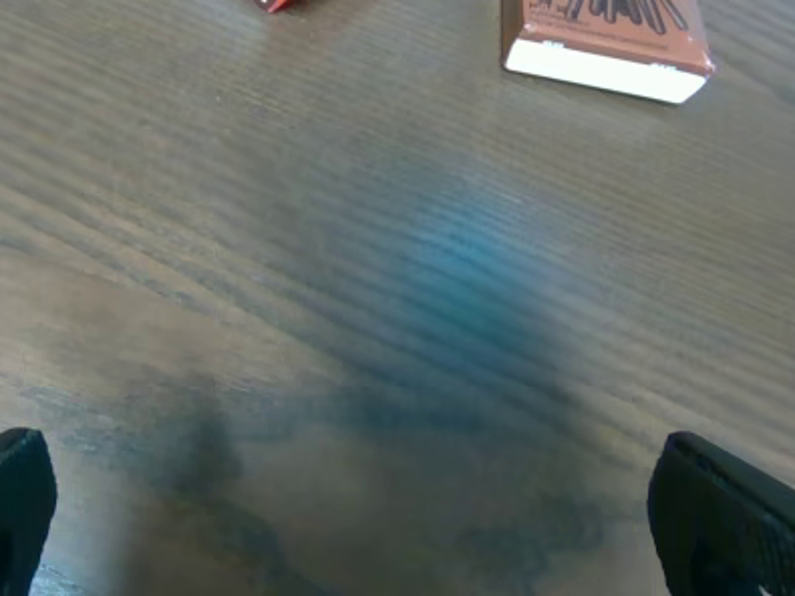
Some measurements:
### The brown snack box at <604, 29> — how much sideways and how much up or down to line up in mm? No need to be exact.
95 millimeters to the right and 35 millimeters up

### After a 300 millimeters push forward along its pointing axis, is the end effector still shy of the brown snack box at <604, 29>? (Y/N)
N

